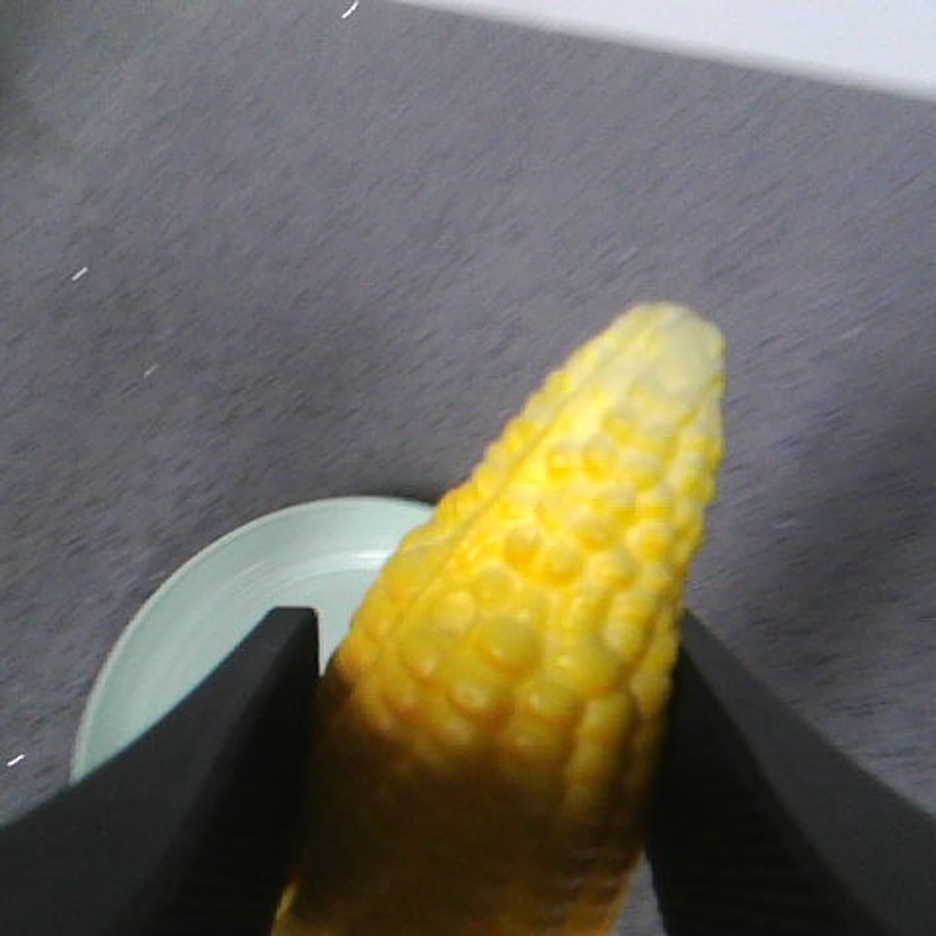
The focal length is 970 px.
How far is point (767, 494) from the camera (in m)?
0.395
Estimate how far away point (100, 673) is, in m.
0.403
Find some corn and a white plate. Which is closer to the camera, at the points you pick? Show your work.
Corn: at (494, 691), depth ≈ 9.2 cm
White plate: at (316, 554), depth ≈ 39.8 cm
Comparison: 9.2 < 39.8
Answer: corn
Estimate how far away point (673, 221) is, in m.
0.466
